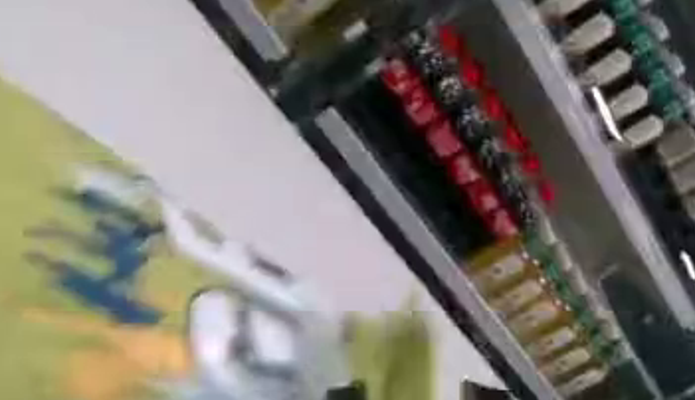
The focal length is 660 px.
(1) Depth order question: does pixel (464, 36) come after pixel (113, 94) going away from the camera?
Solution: Yes.
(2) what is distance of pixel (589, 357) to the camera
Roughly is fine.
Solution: 140 cm.
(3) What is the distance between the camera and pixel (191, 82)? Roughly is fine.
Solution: 44 cm.
